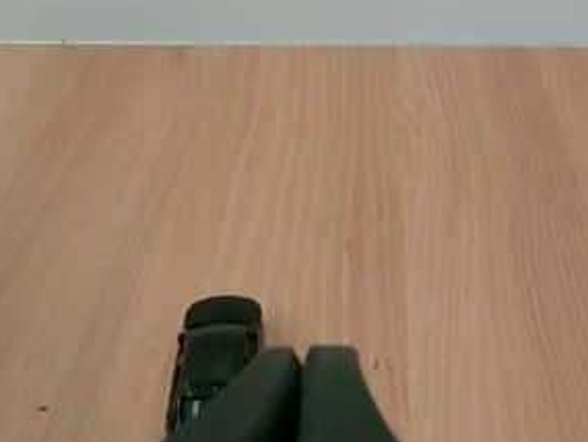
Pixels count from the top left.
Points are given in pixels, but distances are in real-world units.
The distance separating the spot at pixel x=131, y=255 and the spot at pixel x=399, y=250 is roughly 4.4 inches.
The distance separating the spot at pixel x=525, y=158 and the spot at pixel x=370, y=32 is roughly 5.6 inches.
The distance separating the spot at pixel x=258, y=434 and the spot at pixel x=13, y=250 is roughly 11.2 inches.
